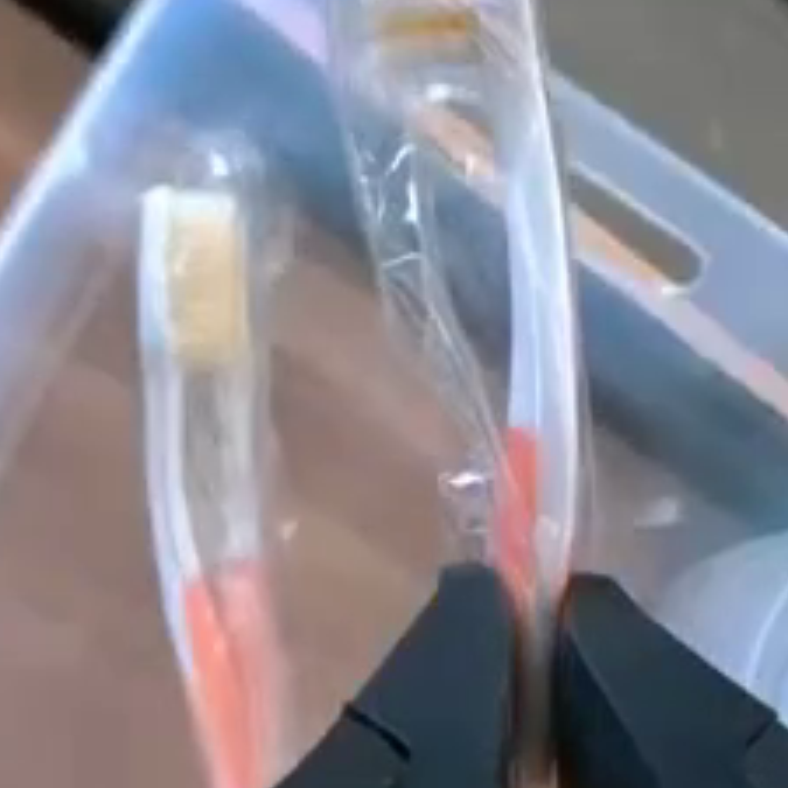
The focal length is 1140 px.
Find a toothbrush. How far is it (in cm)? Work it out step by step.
Pixel: (225, 618)
Edges: (152, 510), (260, 502)
Size in the image = sqrt((260 - 152)**2 + (510 - 502)**2) = 108 px
True size ~ 2.0 cm
Depth = focal length * true size / size in the image = 1140 * 2.0 / 108 = 21.1 cm
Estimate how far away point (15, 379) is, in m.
0.207
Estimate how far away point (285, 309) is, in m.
0.229
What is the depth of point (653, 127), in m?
1.353
